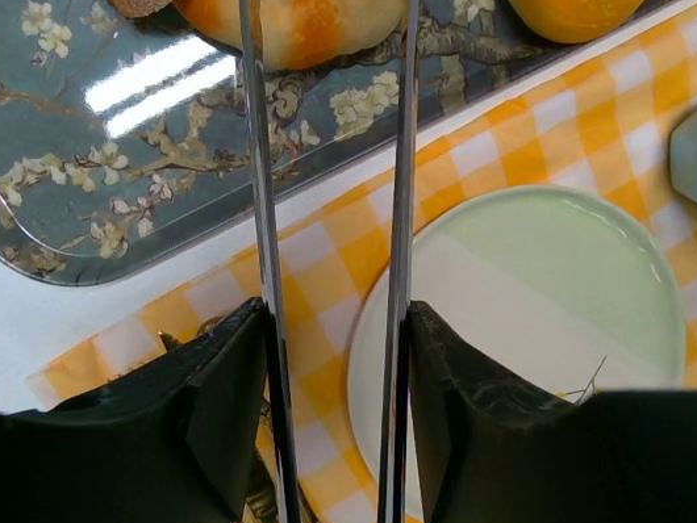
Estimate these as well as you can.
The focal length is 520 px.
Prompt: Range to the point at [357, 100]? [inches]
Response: 10.1 inches.

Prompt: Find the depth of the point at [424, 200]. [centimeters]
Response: Depth: 26.8 centimeters.

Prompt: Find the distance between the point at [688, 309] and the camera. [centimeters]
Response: Somewhere near 31.6 centimeters.

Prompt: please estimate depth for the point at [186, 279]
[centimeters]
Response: Looks like 25.6 centimeters.

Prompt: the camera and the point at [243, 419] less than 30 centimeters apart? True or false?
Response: true

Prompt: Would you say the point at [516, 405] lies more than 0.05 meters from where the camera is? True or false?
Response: true

